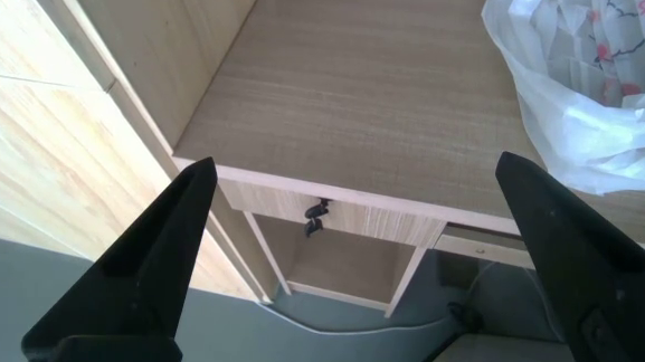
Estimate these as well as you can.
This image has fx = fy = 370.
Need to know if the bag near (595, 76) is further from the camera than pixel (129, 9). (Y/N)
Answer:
Y.
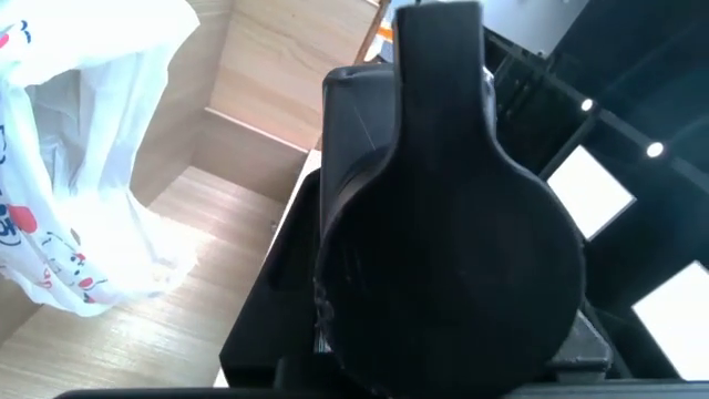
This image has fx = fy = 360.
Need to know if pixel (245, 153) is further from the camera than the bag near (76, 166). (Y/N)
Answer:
Y.
